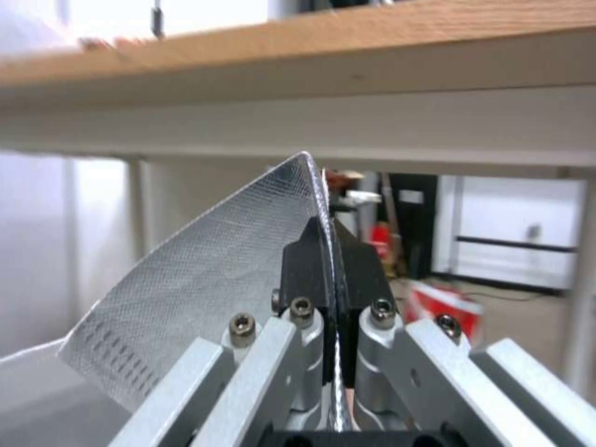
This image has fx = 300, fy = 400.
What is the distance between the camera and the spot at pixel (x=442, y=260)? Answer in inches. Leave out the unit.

111.4

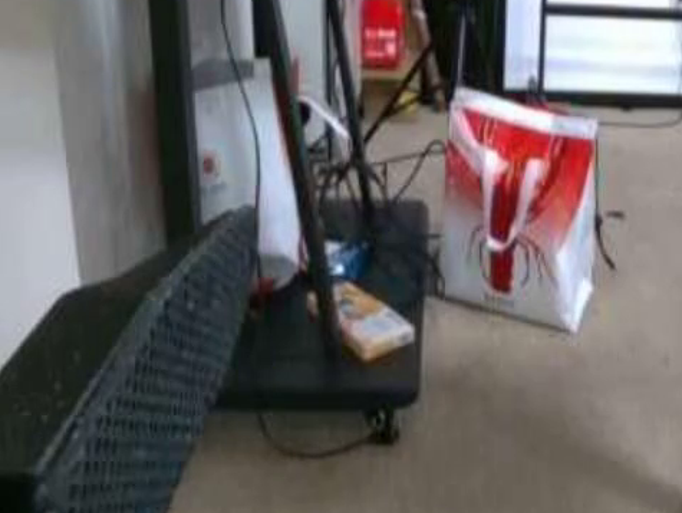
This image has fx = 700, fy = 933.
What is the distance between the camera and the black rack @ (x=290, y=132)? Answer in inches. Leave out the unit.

40.1

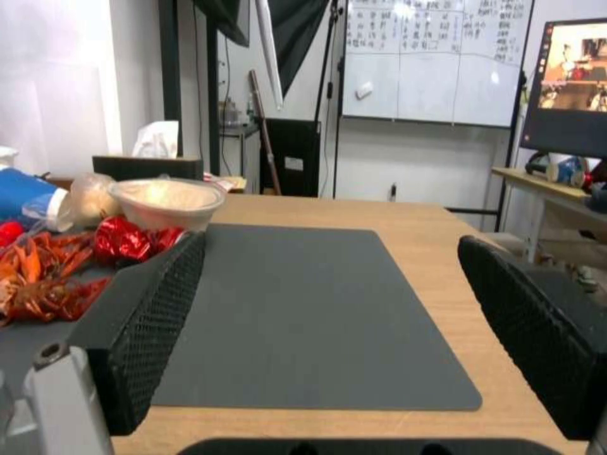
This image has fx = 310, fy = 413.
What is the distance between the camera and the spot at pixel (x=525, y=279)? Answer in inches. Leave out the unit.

3.4

